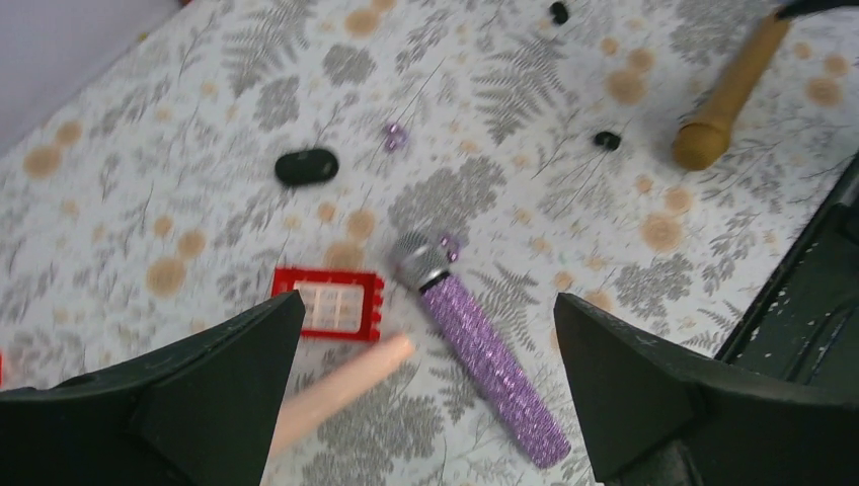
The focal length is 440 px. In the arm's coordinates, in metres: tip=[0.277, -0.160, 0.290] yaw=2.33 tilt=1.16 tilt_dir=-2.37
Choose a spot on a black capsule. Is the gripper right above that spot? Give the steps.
Black capsule: at (607, 141)
Going straight down, the gripper lands at: (433, 349)
Offset right in the image ≈ 0.186 m
Offset up in the image ≈ 0.218 m
Image right, in the arm's axes = (cos(yaw), sin(yaw)) = (cos(2.33), sin(2.33)) = (-0.688, 0.725)
Image up, in the arm's axes = (-sin(yaw), cos(yaw)) = (-0.725, -0.688)
Move = offset right · image right + offset up · image up = 0.186 · (-0.688, 0.725) + 0.218 · (-0.725, -0.688) = (-0.286, -0.015) m
Target = tip + move = (0.277, -0.160) + (-0.286, -0.015) = (-0.009, -0.175) m
Length of the move = √((-0.286)² + (-0.015)²) = 0.286 m
Lined up (within 0.02 m)? 0.286 ≥ 0.02, so no
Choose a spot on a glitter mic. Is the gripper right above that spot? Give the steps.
Glitter mic: at (418, 258)
Going straight down, the gripper lands at: (433, 349)
Offset right in the image ≈ -0.013 m
Offset up in the image ≈ 0.077 m
Image right, in the arm's axes = (cos(yaw), sin(yaw)) = (cos(2.33), sin(2.33)) = (-0.688, 0.725)
Image up, in the arm's axes = (-sin(yaw), cos(yaw)) = (-0.725, -0.688)
Move = offset right · image right + offset up · image up = -0.013 · (-0.688, 0.725) + 0.077 · (-0.725, -0.688) = (-0.047, -0.062) m
Target = tip + move = (0.277, -0.160) + (-0.047, -0.062) = (0.230, -0.222) m
Length of the move = √((-0.047)² + (-0.062)²) = 0.078 m
Lined up (within 0.02 m)? 0.078 ≥ 0.02, so no
